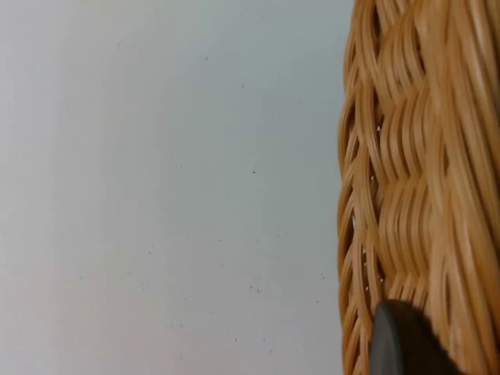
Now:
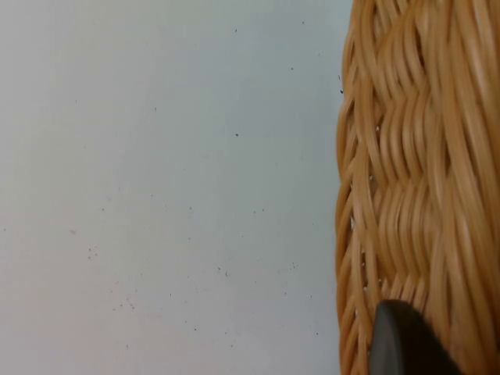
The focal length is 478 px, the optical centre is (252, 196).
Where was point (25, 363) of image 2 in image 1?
[113, 363]
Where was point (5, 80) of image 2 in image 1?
[76, 155]
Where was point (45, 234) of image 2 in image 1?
[117, 265]
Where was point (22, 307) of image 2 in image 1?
[107, 321]
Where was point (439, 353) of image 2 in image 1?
on the gripper
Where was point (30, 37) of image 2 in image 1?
[88, 120]
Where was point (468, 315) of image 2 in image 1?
on the gripper
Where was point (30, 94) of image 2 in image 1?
[94, 162]
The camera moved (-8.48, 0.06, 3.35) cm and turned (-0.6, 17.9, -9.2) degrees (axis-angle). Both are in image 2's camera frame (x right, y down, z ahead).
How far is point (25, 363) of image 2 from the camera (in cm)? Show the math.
In image 1: (113, 363)
Lens distortion: small
Without the rotation = (113, 363) rotated by (0.6, -17.9, 9.2) degrees = (-101, 343)
Shift in x = -101 − 25 = -126 px
Pixels from centre = -101 − 252 = -353 px
Depth = (focal length × move right − pixels from centre × move ahead) ÷ shift = (478 × (-8.48) − (-353) × 3.35) ÷ (-126) = (-4053.44 − (-1182.55)) ÷ (-126) = -2870.89 ÷ (-126) = 22.8 cm
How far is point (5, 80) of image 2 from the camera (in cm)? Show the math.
In image 1: (76, 155)
Lens distortion: small
Without the rotation = (76, 155) rotated by (0.6, -17.9, 9.2) degrees = (-111, 95)
Shift in x = -111 − 5 = -116 px
Pixels from centre = -111 − 252 = -363 px
Depth = (focal length × move right − pixels from centre × move ahead) ÷ shift = (478 × (-8.48) − (-363) × 3.35) ÷ (-116) = (-4053.44 − (-1216.05)) ÷ (-116) = -2837.39 ÷ (-116) = 24.5 cm
